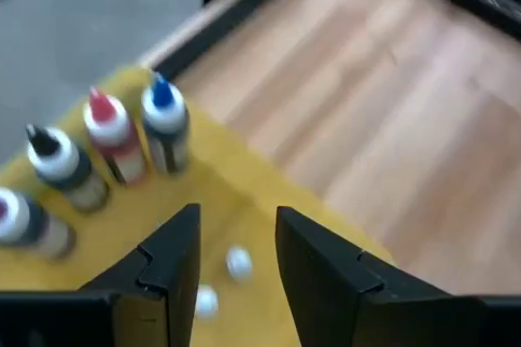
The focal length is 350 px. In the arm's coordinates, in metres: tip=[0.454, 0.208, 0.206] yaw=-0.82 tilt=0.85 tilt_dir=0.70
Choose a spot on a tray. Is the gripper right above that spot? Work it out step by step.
Tray: at (264, 192)
Going straight down, the gripper lands at: (217, 292)
Gap right in the picture ≈ 0.045 m
Gap up in the picture ≈ 0.089 m
Picture right, in the arm's axes = (cos(yaw), sin(yaw)) = (cos(-0.82), sin(-0.82)) = (0.682, -0.731)
Picture up, in the arm's axes = (-sin(yaw), cos(yaw)) = (0.731, 0.682)
Move = gap right × picture right + gap up × picture up = 0.045 × (0.682, -0.731) + 0.089 × (0.731, 0.682) = (0.096, 0.028) m
Target = tip + move = (0.454, 0.208) + (0.096, 0.028) = (0.550, 0.236) m
Distance to move = √(0.096² + 0.028²) = 0.100 m
Lined up (within 0.02 m)? 0.100 ≥ 0.02, so no
